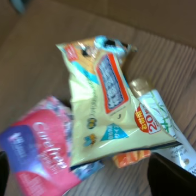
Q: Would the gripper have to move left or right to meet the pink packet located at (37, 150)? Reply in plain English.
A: To line up with the pink packet located at (37, 150), the gripper must shift left.
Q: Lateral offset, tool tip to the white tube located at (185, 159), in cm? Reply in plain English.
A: Relative to the jaws, the side-to-side position of the white tube located at (185, 159) is 15.3 cm to the right.
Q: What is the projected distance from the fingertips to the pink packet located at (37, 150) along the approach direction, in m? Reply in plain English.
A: The pink packet located at (37, 150) lies ahead of the gripper tips, along the gripper axis, by 0.133 m.
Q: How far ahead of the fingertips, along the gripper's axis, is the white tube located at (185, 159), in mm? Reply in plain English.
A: Measured along the approach axis, the fingertips are short of the white tube located at (185, 159) by 118 mm.
